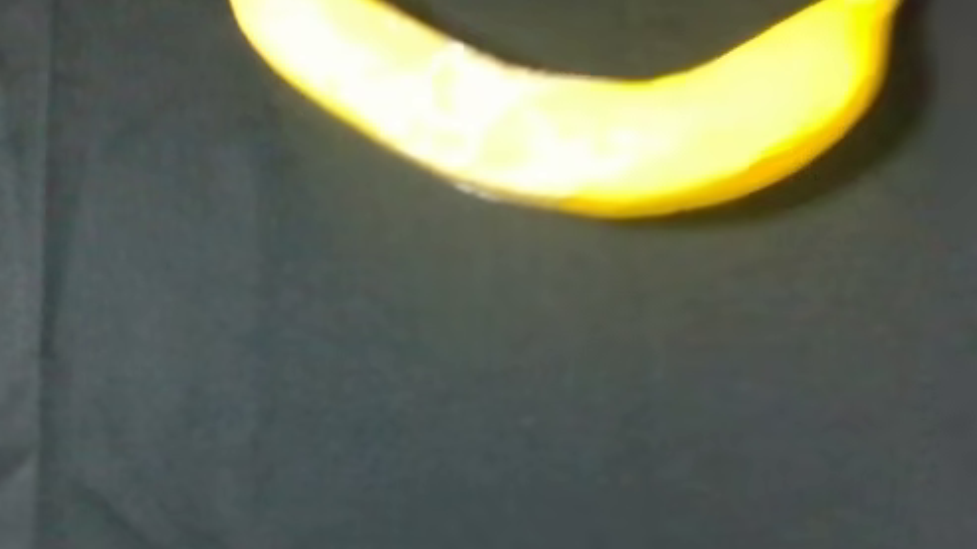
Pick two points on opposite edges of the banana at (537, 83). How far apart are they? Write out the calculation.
Actual size ≈ 16.6 cm
Endpoints: (281, 77), (878, 91)
Size in the image = sqrt((878 - 281)^2 + (91 - 77)^2) = 597 px
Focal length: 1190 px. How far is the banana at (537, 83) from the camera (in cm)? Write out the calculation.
Distance = focal length * actual size / size in the image = 1190 * 16.6 / 597 = 33.1 cm
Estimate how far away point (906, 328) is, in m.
0.302
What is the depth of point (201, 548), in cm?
37.7
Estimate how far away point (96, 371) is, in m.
0.398
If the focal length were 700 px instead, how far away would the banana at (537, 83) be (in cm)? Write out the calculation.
Distance = focal length * actual size / size in the image = 700 * 16.6 / 597 = 19.5 cm
